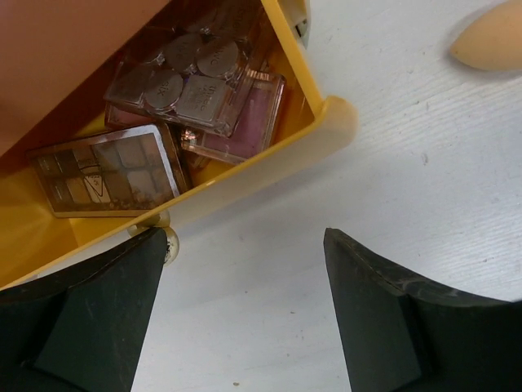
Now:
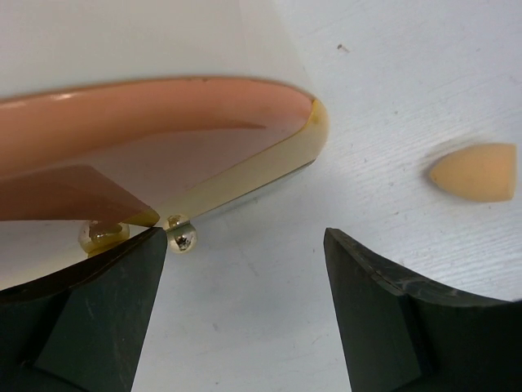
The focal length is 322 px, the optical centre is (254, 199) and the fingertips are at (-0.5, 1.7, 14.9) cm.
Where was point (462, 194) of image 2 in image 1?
[488, 65]
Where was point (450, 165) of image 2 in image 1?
[473, 31]
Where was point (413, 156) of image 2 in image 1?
[434, 36]
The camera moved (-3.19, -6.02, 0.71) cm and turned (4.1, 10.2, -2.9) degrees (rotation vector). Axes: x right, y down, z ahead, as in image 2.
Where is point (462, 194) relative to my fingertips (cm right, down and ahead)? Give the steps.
In image 1: (488, 65)
Lens distortion: small
Corrected for the turn = (488, 65) rotated by (-4.1, -10.2, 2.9) degrees = (410, 112)
Shift in y = 112 - 194 = -82 px
Pixels from centre = 112 - 199 = -87 px
Depth = (focal length · move down - pixels from centre · move ahead) / shift = (322 · (-6.02) - (-87) · 0.71) / (-82) = (-1938.44 - (-61.77)) / (-82) = -1876.67 / (-82) = 22.9 cm
Right of the camera ≈ 15.0 cm
Down from the camera ≈ -0.3 cm
From the fingertips = (right, down, depth) - fingertips = (15.0, -0.3, 22.9) - (-0.5, 1.7, 14.9) = (15.5, -2.0, 8.0) cm
If I closed now, would that point be between the fingertips? no
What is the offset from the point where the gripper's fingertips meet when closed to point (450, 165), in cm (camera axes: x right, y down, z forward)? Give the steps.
In image 1: (473, 31)
Lens distortion: small
Corrected for the turn = (473, 31) rotated by (-4.1, -10.2, 2.9) degrees = (399, 82)
Shift in y = 82 - 165 = -83 px
Pixels from centre = 82 - 199 = -117 px
Depth = (focal length · move down - pixels from centre · move ahead) / shift = (322 · (-6.02) - (-117) · 0.71) / (-83) = (-1938.44 - (-83.07)) / (-83) = -1855.37 / (-83) = 22.4 cm
Right of the camera ≈ 13.8 cm
Down from the camera ≈ -2.4 cm
From the fingertips = (right, down, depth) - fingertips = (13.8, -2.4, 22.4) - (-0.5, 1.7, 14.9) = (14.3, -4.1, 7.5) cm
If I closed now, would that point be between the fingertips? no
